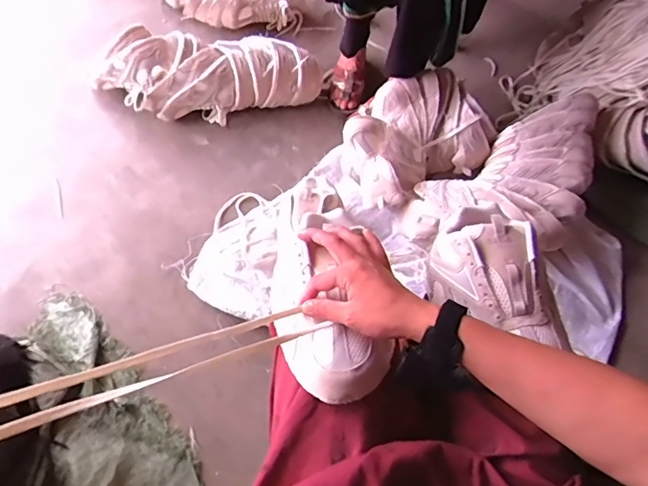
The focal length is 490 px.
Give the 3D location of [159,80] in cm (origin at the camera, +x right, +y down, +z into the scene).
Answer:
(-40.7, -40.3, 122.8)

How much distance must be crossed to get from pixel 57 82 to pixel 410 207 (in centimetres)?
109.1

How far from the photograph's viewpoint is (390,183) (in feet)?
3.277

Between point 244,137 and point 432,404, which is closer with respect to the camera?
point 432,404

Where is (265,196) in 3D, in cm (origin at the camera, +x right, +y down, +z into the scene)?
(-14.2, -11.3, 120.1)

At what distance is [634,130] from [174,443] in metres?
1.081

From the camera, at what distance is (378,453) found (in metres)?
0.486

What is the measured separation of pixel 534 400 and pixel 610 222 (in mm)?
855

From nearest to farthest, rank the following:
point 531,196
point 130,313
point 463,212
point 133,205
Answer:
point 463,212
point 531,196
point 130,313
point 133,205

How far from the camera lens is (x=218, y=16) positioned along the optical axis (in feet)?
4.548

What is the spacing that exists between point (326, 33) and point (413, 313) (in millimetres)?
1195

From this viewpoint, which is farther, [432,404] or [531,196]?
[531,196]

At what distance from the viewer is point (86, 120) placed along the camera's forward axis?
1.334 meters

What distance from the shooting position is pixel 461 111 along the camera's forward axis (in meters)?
1.145

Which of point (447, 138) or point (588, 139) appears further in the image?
point (447, 138)

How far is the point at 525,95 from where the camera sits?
1.252m

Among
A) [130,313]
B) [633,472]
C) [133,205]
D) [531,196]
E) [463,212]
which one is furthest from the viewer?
[133,205]

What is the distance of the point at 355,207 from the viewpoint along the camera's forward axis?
3.833ft

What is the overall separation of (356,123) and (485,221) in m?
0.550

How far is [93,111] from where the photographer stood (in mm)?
1348

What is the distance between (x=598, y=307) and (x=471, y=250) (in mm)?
571

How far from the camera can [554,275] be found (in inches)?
38.86

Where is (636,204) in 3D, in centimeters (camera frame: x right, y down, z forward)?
(67.8, -8.4, 107.2)
